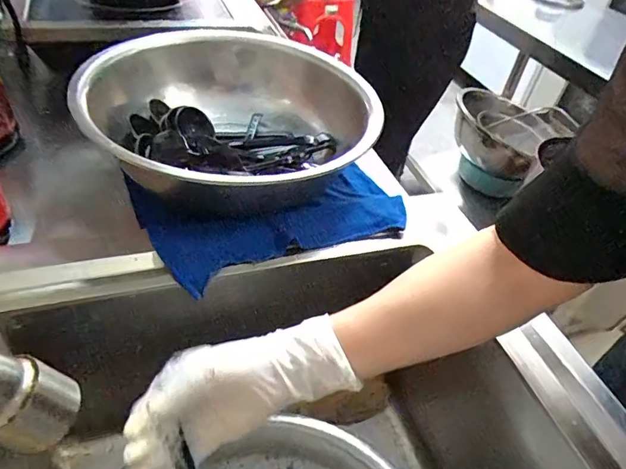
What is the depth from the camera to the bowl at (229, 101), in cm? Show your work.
Edges: (70, 112), (384, 112)
Actual span across the line of sight ≈ 38.9 cm
Span in pixels = 384 − 70 = 314 px
Focal length ≈ 460 px
Depth = focal length × actual span / span in pixels = 460 × 38.9 / 314 = 57.0 cm
